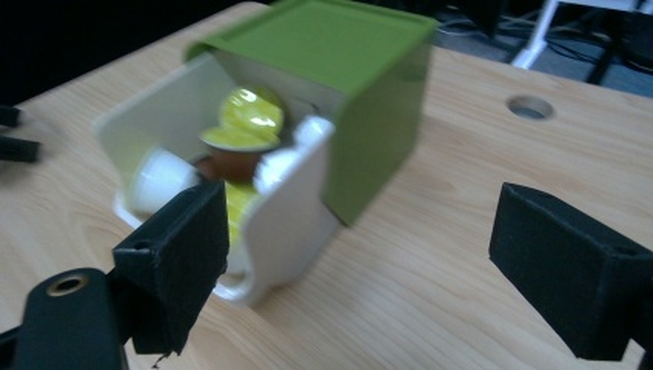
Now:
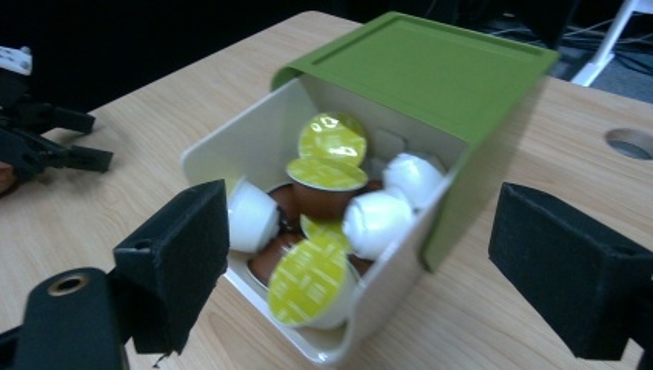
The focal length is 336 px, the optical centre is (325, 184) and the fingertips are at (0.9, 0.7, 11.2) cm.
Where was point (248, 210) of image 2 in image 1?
[166, 176]
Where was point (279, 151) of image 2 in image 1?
[199, 124]
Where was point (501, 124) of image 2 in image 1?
[380, 79]
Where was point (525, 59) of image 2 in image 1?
[410, 27]
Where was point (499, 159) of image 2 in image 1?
[401, 120]
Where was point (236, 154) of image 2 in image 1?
[155, 127]
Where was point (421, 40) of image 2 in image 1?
[327, 16]
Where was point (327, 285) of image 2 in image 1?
[235, 231]
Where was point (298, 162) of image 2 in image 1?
[213, 130]
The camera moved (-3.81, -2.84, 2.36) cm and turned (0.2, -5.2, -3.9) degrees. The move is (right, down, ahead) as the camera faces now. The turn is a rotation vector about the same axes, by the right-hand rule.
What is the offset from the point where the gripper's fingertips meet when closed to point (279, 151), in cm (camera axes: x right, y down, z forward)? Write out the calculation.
In image 1: (199, 124)
Lens distortion: small
With the camera's turn undone = (199, 124) rotated by (-0.2, 5.2, 3.9) degrees = (237, 120)
Parallax in x = 237 − 279 = -42 px
Pixels from centre = 237 − 325 = -88 px
Depth = (focal length × move right − pixels from centre × move ahead) ÷ parallax = (336 × (-3.81) − (-88) × 2.36) ÷ (-42) = (-1280.16 − (-207.68)) ÷ (-42) = -1072.48 ÷ (-42) = 25.5 cm
Right of the camera = (x − centre x) × depth ÷ focal length = (279 − 325) × 25.5 ÷ 336 = -3.5 cm
Down from the camera = (y − centre y) × depth ÷ focal length = (151 − 184) × 25.5 ÷ 336 = -2.5 cm
From the fingertips = (right, down, depth) − fingertips = (-3.5, -2.5, 25.5) − (0.9, 0.7, 11.2) = (-4.4, -3.2, 14.3) cm
If I closed now, would that point be between the fingertips? no
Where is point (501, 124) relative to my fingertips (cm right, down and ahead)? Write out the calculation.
In image 1: (380, 79)
Lens distortion: small
With the camera's turn undone = (380, 79) rotated by (-0.2, 5.2, 3.9) degrees = (419, 83)
Parallax in x = 419 − 501 = -82 px
Pixels from centre = 419 − 325 = 94 px
Depth = (focal length × move right − pixels from centre × move ahead) ÷ parallax = (336 × (-3.81) − 94 × 2.36) ÷ (-82) = (-1280.16 − 221.84) ÷ (-82) = -1502 ÷ (-82) = 18.3 cm
Right of the camera = (x − centre x) × depth ÷ focal length = (501 − 325) × 18.3 ÷ 336 = 9.6 cm
Down from the camera = (y − centre y) × depth ÷ focal length = (124 − 184) × 18.3 ÷ 336 = -3.3 cm
From the fingertips = (right, down, depth) − fingertips = (9.6, -3.3, 18.3) − (0.9, 0.7, 11.2) = (8.7, -4.0, 7.1) cm
If I closed now, would that point be between the fingertips? no
